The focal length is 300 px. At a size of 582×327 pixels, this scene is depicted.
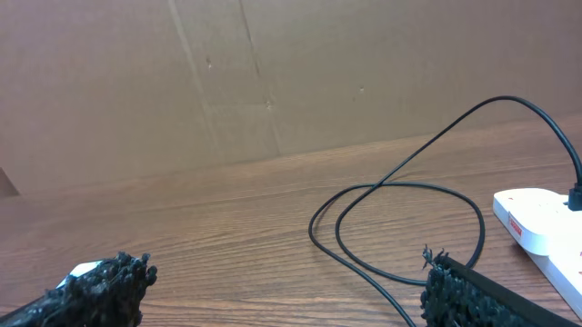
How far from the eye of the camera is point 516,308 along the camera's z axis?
0.061m

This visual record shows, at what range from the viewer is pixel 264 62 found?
1.890 feet

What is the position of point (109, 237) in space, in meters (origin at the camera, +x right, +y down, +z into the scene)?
(-0.315, 0.132, 0.515)

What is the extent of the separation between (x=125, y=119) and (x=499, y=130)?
30.80 inches

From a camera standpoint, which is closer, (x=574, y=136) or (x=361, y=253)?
(x=361, y=253)

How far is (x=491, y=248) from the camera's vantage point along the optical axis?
311mm

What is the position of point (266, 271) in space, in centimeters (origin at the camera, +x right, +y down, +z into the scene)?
(-2.6, 13.3, 35.9)

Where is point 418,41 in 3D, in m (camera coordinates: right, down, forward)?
(0.230, -0.214, 0.518)

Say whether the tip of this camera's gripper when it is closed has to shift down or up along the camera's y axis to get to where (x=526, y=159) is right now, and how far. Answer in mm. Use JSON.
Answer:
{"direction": "up", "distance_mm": 39}

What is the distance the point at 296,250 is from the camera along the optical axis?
1.244 ft

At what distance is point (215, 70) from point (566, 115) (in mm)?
660

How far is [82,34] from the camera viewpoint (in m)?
0.612

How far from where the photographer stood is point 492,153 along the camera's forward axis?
0.475m

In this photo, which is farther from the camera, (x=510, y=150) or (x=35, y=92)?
(x=35, y=92)

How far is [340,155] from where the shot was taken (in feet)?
1.951

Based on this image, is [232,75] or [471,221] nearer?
[471,221]

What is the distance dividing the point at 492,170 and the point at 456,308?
439 mm

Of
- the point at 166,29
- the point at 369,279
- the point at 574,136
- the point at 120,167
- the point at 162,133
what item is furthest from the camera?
the point at 120,167

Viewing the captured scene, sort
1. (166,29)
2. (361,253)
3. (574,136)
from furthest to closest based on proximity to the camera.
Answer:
(166,29) → (574,136) → (361,253)

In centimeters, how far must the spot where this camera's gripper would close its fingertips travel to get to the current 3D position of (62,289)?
5.9

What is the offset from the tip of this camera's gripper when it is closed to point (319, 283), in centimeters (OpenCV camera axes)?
(3.5, 9.9, 22.9)

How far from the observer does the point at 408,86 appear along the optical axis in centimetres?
55.3

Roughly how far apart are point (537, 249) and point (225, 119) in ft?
1.815

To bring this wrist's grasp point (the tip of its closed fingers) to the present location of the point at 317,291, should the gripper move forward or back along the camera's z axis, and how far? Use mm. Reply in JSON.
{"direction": "forward", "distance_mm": 221}

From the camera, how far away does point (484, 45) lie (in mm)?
504

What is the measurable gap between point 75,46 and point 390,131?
0.691 metres

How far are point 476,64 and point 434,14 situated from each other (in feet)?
0.385
